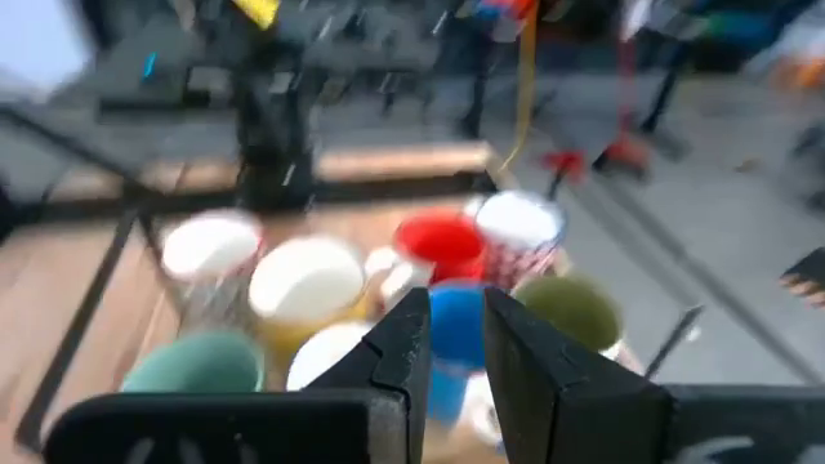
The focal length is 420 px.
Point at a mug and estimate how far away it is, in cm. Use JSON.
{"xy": [210, 362], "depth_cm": 31.2}
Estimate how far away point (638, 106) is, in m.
3.450
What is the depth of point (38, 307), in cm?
49.2
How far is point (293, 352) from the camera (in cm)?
32.7
